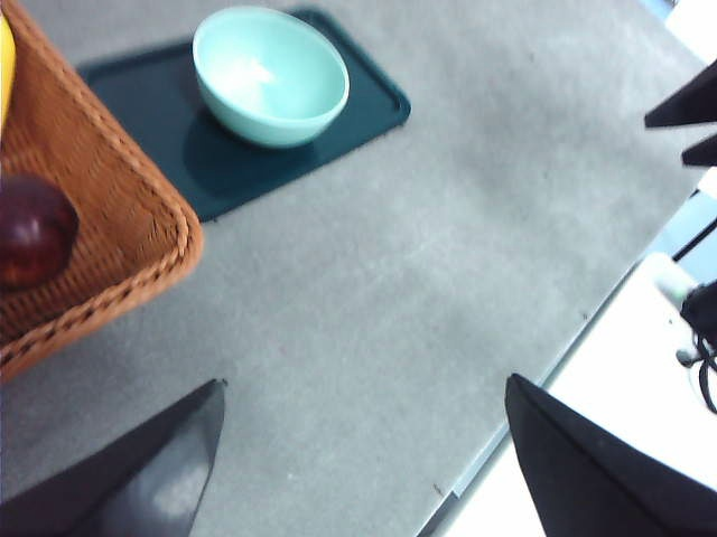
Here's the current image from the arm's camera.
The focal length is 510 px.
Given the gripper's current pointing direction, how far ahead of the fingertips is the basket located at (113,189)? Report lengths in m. 0.216 m ahead.
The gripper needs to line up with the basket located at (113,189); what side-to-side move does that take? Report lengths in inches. 6.4 in to the left to line up with the basket located at (113,189).
